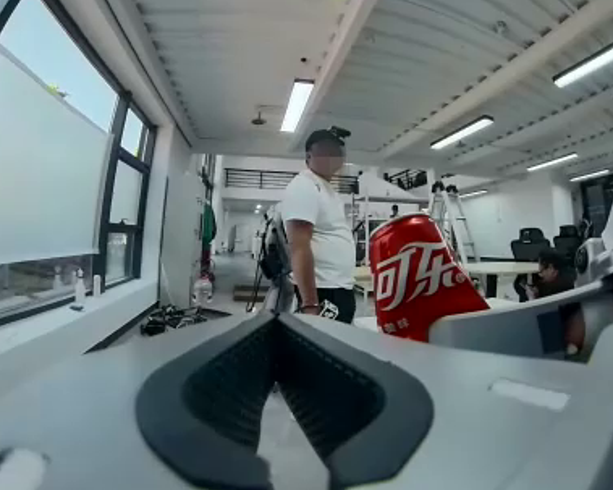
Which is the closer of the two, point [144, 160] or point [379, 13]? Answer: point [379, 13]
Of point [440, 136] and point [393, 295], which has the smaller depth? Answer: point [393, 295]
Depth check: is point [355, 2] in front of point [91, 342] from the camera's point of view? Answer: yes
